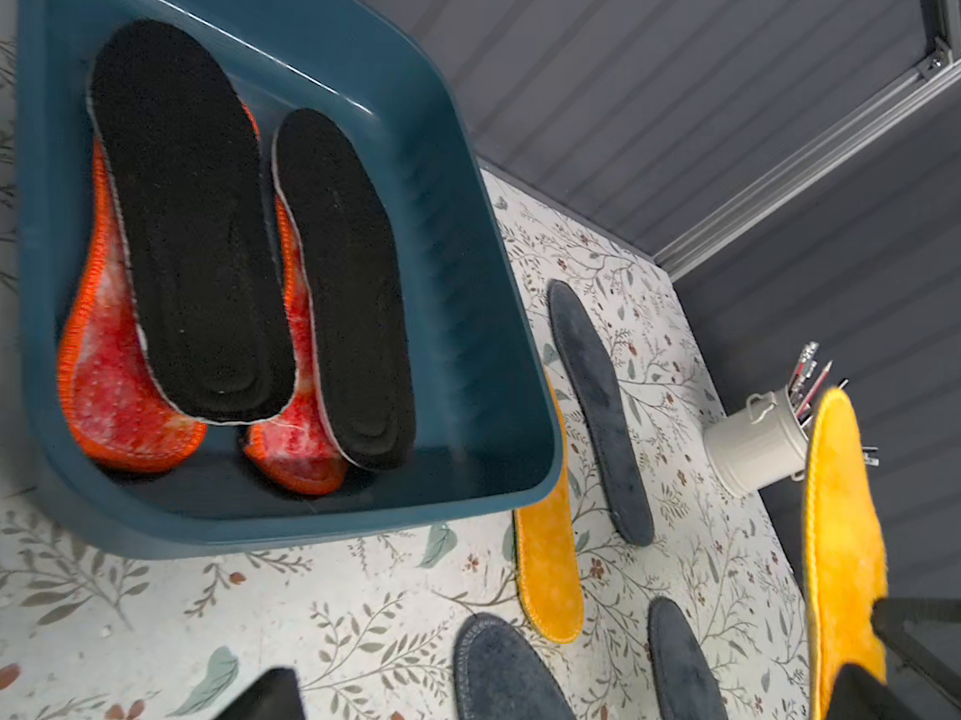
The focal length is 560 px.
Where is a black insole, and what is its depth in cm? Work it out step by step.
Position in the image: (174, 130)
Opposite edges: (124, 237), (265, 205)
Apparent span = sqrt((265 - 124)^2 + (237 - 205)^2) = 145 px
Actual span: about 7.0 cm
Distance from the camera = focal length * actual span / apparent span = 560 * 7.0 / 145 = 27.0 cm
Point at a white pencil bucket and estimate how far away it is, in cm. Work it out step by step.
Position in the image: (754, 444)
Opposite edges: (743, 409), (770, 483)
Apparent span = sqrt((770 - 743)^2 + (483 - 409)^2) = 79 px
Actual span: about 8.8 cm
Distance from the camera = focal length * actual span / apparent span = 560 * 8.8 / 79 = 62.4 cm
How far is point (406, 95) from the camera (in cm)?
43.7
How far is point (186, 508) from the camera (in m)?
0.23
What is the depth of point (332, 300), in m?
0.31
